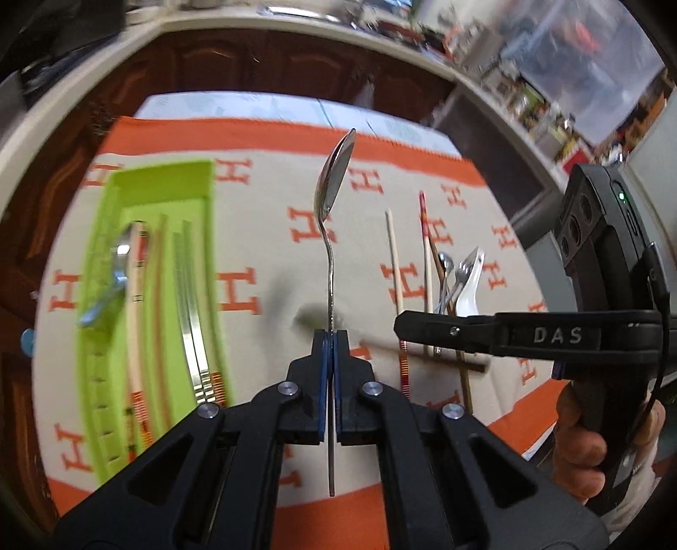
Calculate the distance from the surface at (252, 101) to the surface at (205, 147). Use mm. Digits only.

167

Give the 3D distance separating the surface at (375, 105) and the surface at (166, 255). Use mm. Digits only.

974

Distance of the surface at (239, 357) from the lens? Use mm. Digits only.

188

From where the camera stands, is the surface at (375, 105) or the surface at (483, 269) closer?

surface at (483, 269)

